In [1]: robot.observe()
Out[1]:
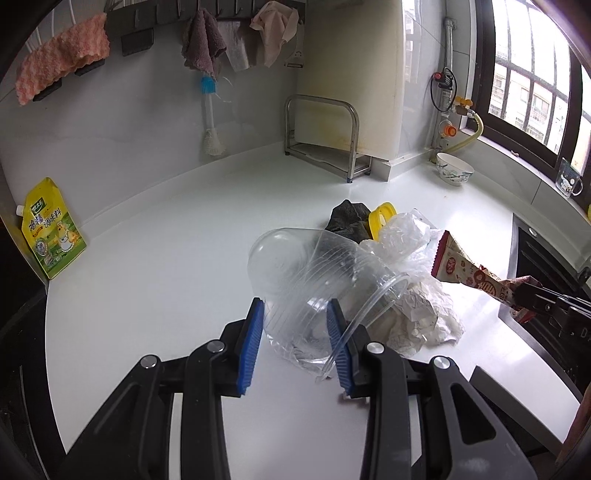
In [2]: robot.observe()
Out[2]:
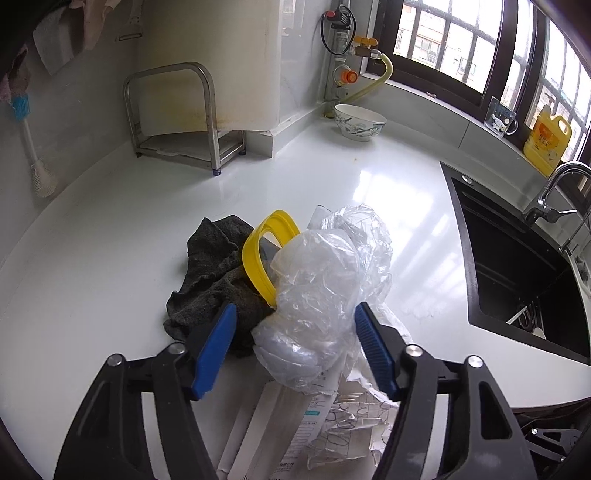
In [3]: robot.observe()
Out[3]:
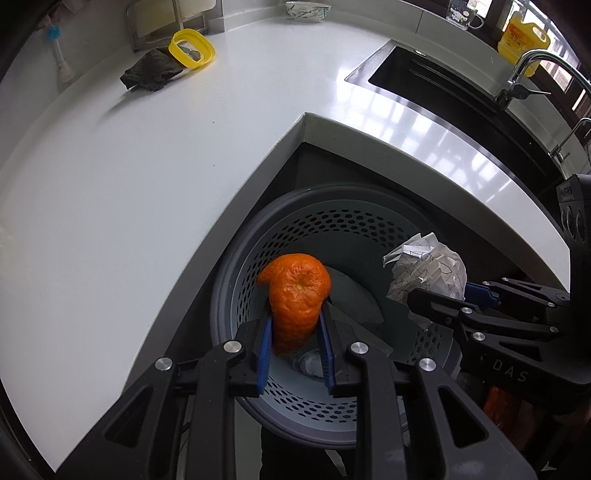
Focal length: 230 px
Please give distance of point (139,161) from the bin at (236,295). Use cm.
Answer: Approx. 15.0 centimeters.
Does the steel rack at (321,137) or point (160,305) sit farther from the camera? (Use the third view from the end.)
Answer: The steel rack at (321,137).
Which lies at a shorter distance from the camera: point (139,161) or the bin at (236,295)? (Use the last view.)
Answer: Point (139,161).
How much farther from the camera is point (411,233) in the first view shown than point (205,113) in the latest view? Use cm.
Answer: 2.8 centimeters.
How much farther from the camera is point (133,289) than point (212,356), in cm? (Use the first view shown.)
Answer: Approx. 18.3 centimeters.
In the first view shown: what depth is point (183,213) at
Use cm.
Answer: Approx. 37.7 centimeters.
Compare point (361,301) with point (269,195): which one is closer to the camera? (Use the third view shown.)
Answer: Point (269,195).
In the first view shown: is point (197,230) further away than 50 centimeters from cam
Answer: No.
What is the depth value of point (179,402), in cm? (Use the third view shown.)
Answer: Approx. 5.9 centimeters.
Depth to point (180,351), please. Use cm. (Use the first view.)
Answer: Approx. 20.0 centimeters.
